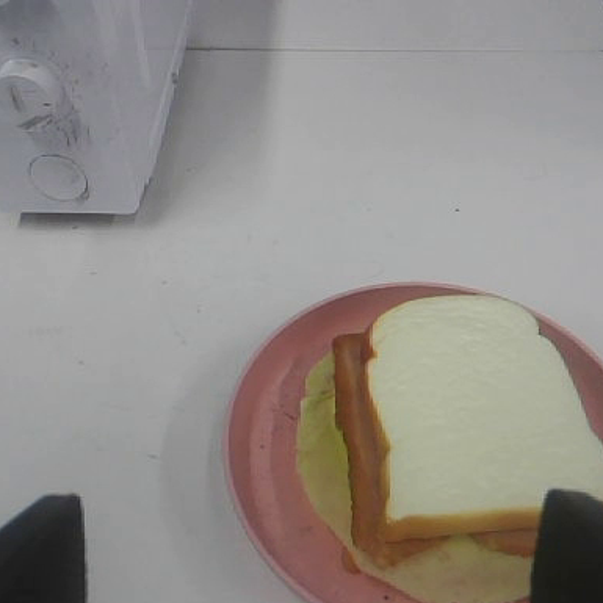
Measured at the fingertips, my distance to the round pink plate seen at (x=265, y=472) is 276 mm.
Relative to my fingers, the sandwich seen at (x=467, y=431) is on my right.
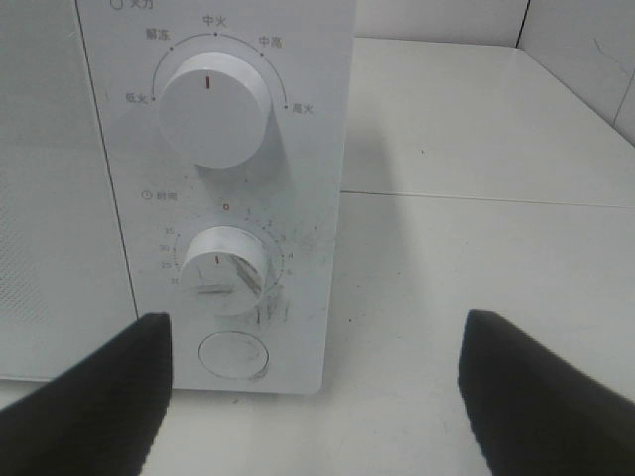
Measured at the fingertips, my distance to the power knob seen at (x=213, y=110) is 90 mm.
